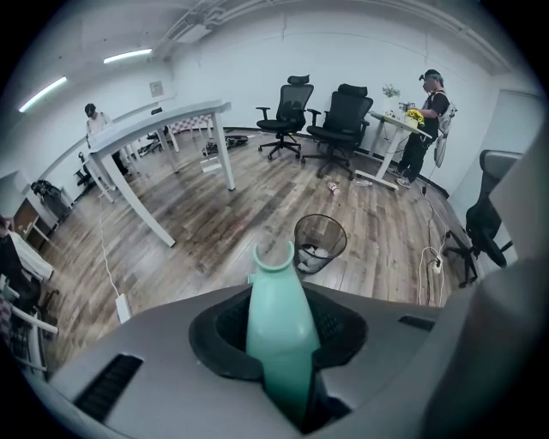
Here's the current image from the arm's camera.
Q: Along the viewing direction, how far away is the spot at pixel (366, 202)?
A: Roughly 109.1 cm
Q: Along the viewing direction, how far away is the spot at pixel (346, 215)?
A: Roughly 97.6 cm
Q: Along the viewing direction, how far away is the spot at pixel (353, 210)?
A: Roughly 101.5 cm
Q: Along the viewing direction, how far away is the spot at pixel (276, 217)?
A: Roughly 95.7 cm
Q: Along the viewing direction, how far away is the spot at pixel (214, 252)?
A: Roughly 76.4 cm
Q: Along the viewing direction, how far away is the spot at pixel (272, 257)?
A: Roughly 75.0 cm
